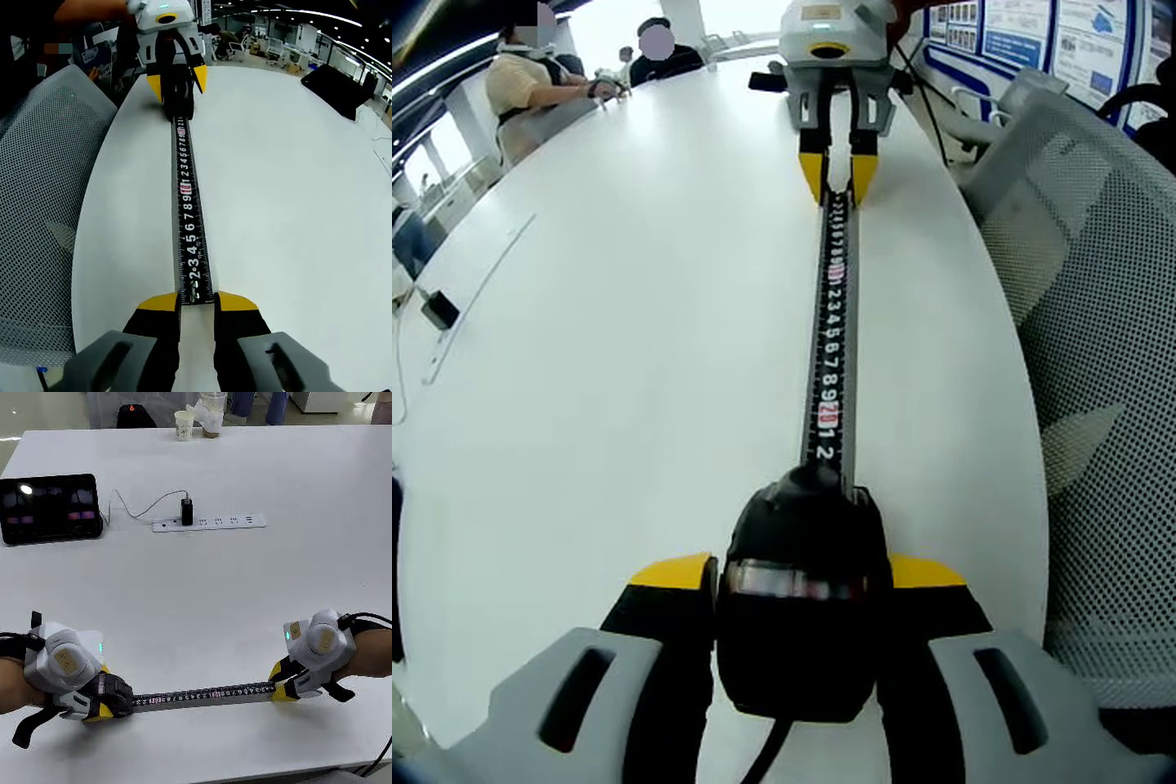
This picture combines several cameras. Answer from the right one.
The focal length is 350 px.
**Say the depth of point x=642, y=414. (in cm) Digits only.**
20.1

**Does the black tape measure case seen at x=802, y=645 appear closer to the camera than point x=1028, y=480 in this picture?**
Yes

**Compared with point x=598, y=494, is point x=871, y=272 farther from the camera?**
Yes

**What's the camera's distance to point x=578, y=352, in cm? Digits only.**
23.2

**From where this photo was taken, how far away is point x=603, y=248, in cm? Digits only.**
29.5

**The black tape measure case seen at x=802, y=645 from point x=1028, y=480, distance, in cm? Digits only.**
16.0

**distance camera point x=608, y=410
(in cm) Digits only.**
20.4

